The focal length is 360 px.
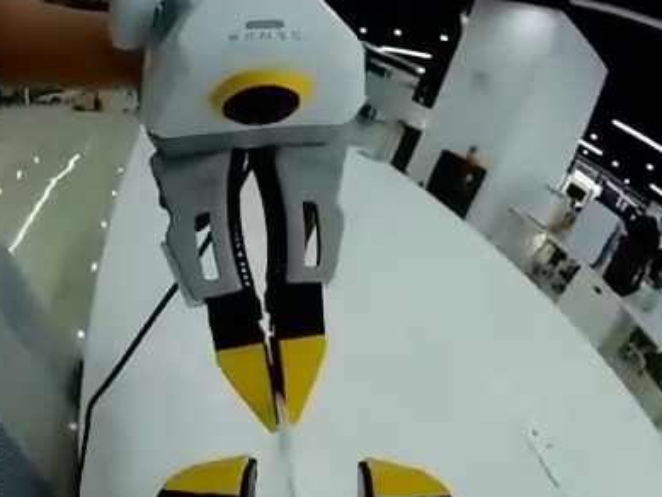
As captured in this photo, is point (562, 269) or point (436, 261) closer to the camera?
point (436, 261)

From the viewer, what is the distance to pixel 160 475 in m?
0.242

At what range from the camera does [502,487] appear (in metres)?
0.346

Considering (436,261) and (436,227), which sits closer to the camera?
(436,261)

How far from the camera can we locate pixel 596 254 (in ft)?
6.283

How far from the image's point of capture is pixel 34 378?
23.6 centimetres

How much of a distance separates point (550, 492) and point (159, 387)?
1.750 ft

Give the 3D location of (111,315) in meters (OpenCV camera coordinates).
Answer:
(-0.268, 0.077, 0.377)

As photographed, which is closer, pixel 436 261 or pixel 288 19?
pixel 288 19

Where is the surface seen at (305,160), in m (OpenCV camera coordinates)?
(-0.010, -0.037, 0.149)

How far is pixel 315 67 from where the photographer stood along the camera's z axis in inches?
4.09

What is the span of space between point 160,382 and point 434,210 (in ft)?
3.884

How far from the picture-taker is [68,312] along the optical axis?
1.402 meters

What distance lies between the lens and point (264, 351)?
150 millimetres

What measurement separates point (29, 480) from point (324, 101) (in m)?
0.339

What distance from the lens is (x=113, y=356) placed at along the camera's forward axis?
32.9cm

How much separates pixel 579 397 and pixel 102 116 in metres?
5.476

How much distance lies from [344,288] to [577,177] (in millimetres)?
6032

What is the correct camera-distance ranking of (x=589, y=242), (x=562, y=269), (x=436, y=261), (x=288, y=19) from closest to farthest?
1. (x=288, y=19)
2. (x=436, y=261)
3. (x=589, y=242)
4. (x=562, y=269)

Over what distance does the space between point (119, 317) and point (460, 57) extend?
11.228ft

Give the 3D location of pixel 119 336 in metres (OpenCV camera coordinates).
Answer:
(-0.243, 0.097, 0.357)

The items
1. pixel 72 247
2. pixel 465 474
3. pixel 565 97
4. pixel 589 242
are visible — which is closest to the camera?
pixel 465 474

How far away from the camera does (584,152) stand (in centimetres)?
467.0
